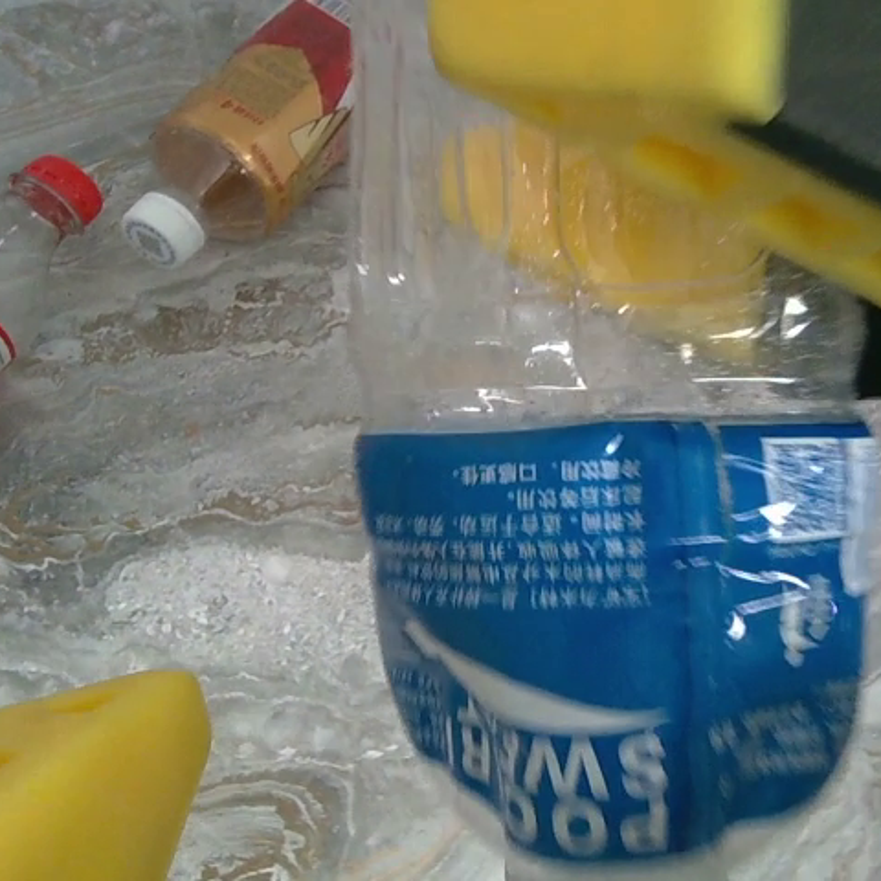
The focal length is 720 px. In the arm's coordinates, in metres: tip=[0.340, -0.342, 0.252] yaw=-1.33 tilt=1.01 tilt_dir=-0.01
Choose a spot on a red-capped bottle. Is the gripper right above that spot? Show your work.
Red-capped bottle: pixel (33, 204)
Spot straight below the gripper: (556, 712)
Error right in the picture ≈ -0.166 m
Error up in the picture ≈ 0.224 m
Picture right, in the arm's axes = (cos(yaw), sin(yaw)) = (cos(-1.33), sin(-1.33)) = (0.238, -0.971)
Picture up, in the arm's axes = (-sin(yaw), cos(yaw)) = (0.971, 0.238)
Move = error right × picture right + error up × picture up = -0.166 × (0.238, -0.971) + 0.224 × (0.971, 0.238) = (0.178, 0.214) m
Target = tip + move = (0.340, -0.342) + (0.178, 0.214) = (0.518, -0.128) m
Length of the move = √(0.178² + 0.214²) = 0.278 m
Lined up (within 0.02 m)? 0.278 ≥ 0.02, so no
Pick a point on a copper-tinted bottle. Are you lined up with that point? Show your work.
Copper-tinted bottle: pixel (254, 129)
Spot straight below the gripper: (556, 712)
Error right in the picture ≈ -0.086 m
Error up in the picture ≈ 0.270 m
Picture right, in the arm's axes = (cos(yaw), sin(yaw)) = (cos(-1.33), sin(-1.33)) = (0.238, -0.971)
Picture up, in the arm's axes = (-sin(yaw), cos(yaw)) = (0.971, 0.238)
Move = error right × picture right + error up × picture up = -0.086 × (0.238, -0.971) + 0.270 × (0.971, 0.238) = (0.242, 0.148) m
Target = tip + move = (0.340, -0.342) + (0.242, 0.148) = (0.582, -0.194) m
Length of the move = √(0.242² + 0.148²) = 0.284 m
Lined up (within 0.02 m)? 0.284 ≥ 0.02, so no
